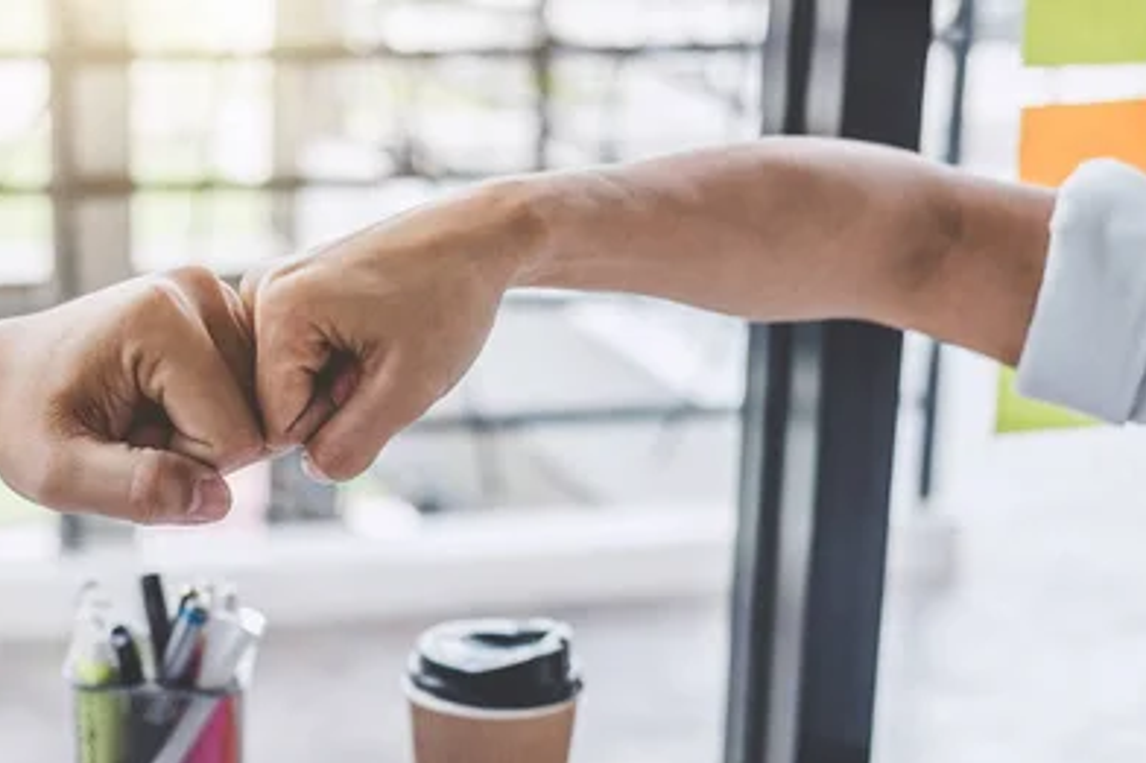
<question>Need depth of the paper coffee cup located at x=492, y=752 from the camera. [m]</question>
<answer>1.55</answer>
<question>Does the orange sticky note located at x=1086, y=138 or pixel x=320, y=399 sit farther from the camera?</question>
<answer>orange sticky note located at x=1086, y=138</answer>
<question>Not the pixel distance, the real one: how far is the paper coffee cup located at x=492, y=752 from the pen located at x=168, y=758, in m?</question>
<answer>0.16</answer>
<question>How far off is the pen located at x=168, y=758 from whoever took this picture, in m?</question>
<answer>1.56</answer>
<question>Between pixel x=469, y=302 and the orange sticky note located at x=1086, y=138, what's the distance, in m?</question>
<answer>0.42</answer>
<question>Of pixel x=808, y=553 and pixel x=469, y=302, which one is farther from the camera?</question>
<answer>pixel x=808, y=553</answer>
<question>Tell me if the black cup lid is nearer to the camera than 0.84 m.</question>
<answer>no</answer>
